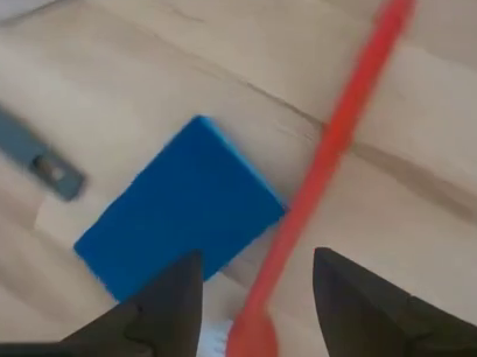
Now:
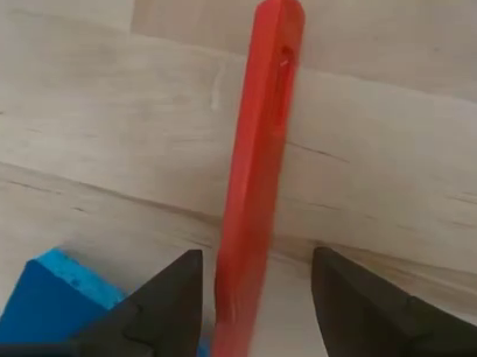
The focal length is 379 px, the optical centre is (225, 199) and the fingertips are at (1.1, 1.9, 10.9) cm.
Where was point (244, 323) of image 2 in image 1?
[317, 192]
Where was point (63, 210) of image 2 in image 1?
[218, 91]
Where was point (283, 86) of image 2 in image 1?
[389, 45]
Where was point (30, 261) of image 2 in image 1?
[194, 119]
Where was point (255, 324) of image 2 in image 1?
[325, 194]
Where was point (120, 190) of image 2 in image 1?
[260, 86]
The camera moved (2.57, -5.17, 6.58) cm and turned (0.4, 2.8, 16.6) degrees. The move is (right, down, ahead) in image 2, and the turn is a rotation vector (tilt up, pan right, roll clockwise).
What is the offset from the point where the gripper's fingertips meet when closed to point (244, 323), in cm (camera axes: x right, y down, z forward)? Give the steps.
Match in image 1: (317, 192)
Lens distortion: small
Corrected for the turn = (317, 192) rotated by (-0.4, -2.8, -16.6) degrees = (292, 172)
Parallax in y = 172 - 323 = -151 px
Pixels from centre = 172 - 199 = -27 px
Depth = (focal length · move down - pixels from centre · move ahead) / parallax = (379 · (-5.17) - (-27) · 6.58) / (-151) = (-1959.43 - (-177.66)) / (-151) = -1781.77 / (-151) = 11.8 cm
Right of the camera = (x - centre x) · depth / focal length = (244 - 225) · 11.8 / 379 = 0.6 cm
Down from the camera = (y - centre y) · depth / focal length = (323 - 199) · 11.8 / 379 = 3.9 cm
From the fingertips = (right, down, depth) - fingertips = (0.6, 3.9, 11.8) - (1.1, 1.9, 10.9) = (-0.5, 2.0, 0.9) cm
Between the fingers? no
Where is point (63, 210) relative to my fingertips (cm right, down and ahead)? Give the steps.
Match in image 1: (218, 91)
Lens distortion: small
Corrected for the turn = (218, 91) rotated by (-0.4, -2.8, -16.6) degrees = (169, 103)
Parallax in y = 103 - 210 = -107 px
Pixels from centre = 103 - 199 = -96 px
Depth = (focal length · move down - pixels from centre · move ahead) / parallax = (379 · (-5.17) - (-96) · 6.58) / (-107) = (-1959.43 - (-631.68)) / (-107) = -1327.75 / (-107) = 12.4 cm
Right of the camera = (x - centre x) · depth / focal length = (63 - 225) · 12.4 / 379 = -5.3 cm
Down from the camera = (y - centre y) · depth / focal length = (210 - 199) · 12.4 / 379 = 0.4 cm
From the fingertips = (right, down, depth) - fingertips = (-5.3, 0.4, 12.4) - (1.1, 1.9, 10.9) = (-6.4, -1.5, 1.5) cm
Between the fingers? no
